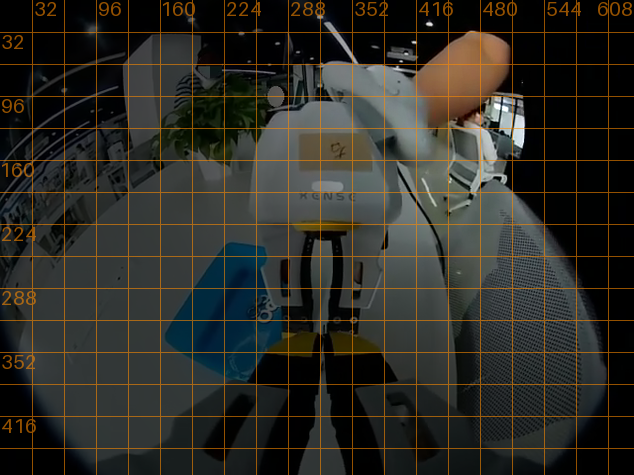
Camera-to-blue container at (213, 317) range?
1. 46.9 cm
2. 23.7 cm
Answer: 2
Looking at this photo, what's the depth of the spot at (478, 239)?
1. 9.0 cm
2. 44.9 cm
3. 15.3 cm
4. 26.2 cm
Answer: 4
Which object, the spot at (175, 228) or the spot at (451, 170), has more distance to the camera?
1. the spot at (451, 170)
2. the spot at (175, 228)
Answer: 1
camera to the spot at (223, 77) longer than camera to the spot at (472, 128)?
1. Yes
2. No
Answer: 2
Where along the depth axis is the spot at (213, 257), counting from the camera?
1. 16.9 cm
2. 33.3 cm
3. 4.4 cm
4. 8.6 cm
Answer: 2
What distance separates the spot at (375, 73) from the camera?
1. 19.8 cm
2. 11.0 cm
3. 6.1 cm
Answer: 3
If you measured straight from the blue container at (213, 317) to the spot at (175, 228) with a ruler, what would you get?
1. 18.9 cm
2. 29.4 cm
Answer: 2
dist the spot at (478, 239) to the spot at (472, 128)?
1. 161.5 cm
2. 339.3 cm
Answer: 1
